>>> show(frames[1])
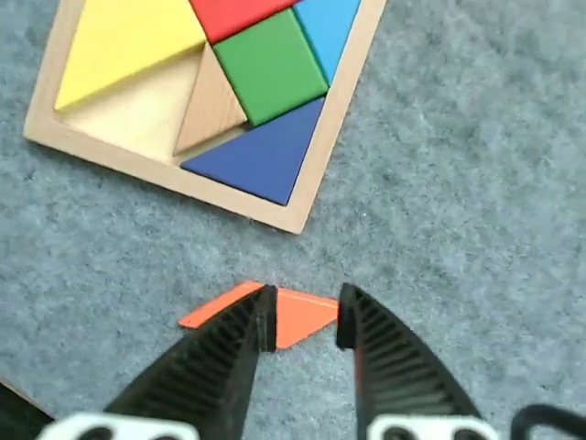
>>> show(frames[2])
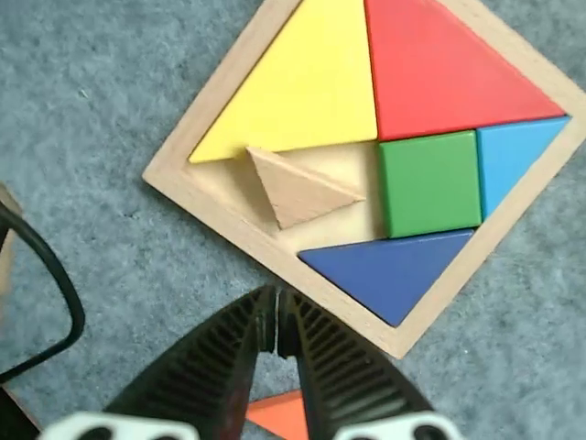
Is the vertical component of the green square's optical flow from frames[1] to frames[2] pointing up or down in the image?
down
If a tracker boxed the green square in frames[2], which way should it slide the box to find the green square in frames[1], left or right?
left
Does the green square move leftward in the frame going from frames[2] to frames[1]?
yes
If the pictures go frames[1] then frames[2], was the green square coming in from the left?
yes
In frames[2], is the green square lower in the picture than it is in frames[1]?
yes
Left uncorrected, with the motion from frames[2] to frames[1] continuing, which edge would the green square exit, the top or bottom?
top
